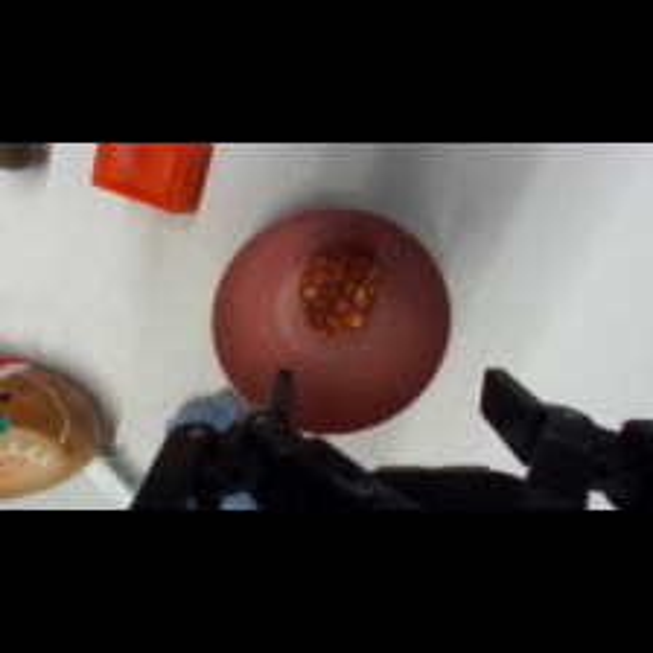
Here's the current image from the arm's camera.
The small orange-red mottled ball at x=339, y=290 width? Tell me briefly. 62 mm, roughly.
